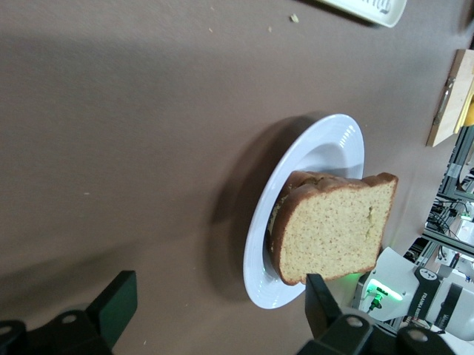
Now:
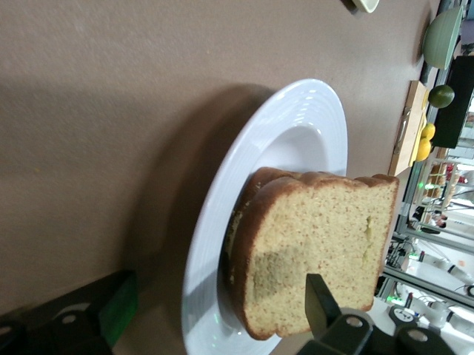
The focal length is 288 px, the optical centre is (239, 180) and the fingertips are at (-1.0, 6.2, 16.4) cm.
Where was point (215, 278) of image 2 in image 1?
[262, 246]
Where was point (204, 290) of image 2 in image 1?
[256, 252]
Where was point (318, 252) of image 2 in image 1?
[329, 232]
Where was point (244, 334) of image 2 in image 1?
[279, 281]
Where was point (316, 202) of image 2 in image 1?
[328, 201]
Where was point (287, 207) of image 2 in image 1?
[307, 206]
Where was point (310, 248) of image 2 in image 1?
[324, 230]
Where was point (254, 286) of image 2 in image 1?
[286, 254]
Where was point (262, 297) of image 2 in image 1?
[291, 260]
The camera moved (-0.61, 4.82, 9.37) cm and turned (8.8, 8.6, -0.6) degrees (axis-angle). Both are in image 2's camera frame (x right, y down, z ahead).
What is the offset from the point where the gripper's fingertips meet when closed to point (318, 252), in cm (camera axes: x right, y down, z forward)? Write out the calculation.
Match in image 1: (329, 232)
Lens distortion: small
Without the rotation = (329, 232) rotated by (-8.8, -8.6, 0.6) degrees = (285, 277)
Disparity in x = 285 - 318 = -33 px
Pixels from centre = 285 - 239 = 46 px
Depth = (focal length * move right - pixels from centre * move ahead) / disparity = (288 * (-0.61) - 46 * 9.37) / (-33) = (-175.68 - 431.02) / (-33) = -606.7 / (-33) = 18.4 cm
Right of the camera = (x - centre x) * depth / focal length = (318 - 239) * 18.4 / 288 = 5.0 cm
Down from the camera = (y - centre y) * depth / focal length = (252 - 180) * 18.4 / 288 = 4.6 cm
Offset = (right, down, depth) - fingertips = (5.0, 4.6, 18.4) - (-1.0, 6.2, 16.4) = (6.0, -1.6, 2.0) cm
Between the fingers? no
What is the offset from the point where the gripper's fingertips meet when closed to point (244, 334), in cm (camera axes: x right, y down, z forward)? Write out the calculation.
Match in image 1: (279, 281)
Lens distortion: small
Without the rotation = (279, 281) rotated by (-8.8, -8.6, 0.6) degrees = (235, 333)
Disparity in x = 235 - 244 = -9 px, too small to triangulate
Estimated depth: about 20.8 cm
Right of the camera = (x - centre x) * depth / focal length = (244 - 239) * 20.8 / 288 = 0.4 cm
Down from the camera = (y - centre y) * depth / focal length = (334 - 180) * 20.8 / 288 = 11.1 cm
Offset = (right, down, depth) - fingertips = (0.4, 11.1, 20.8) - (-1.0, 6.2, 16.4) = (1.4, 4.9, 4.4) cm
Between the fingers? no
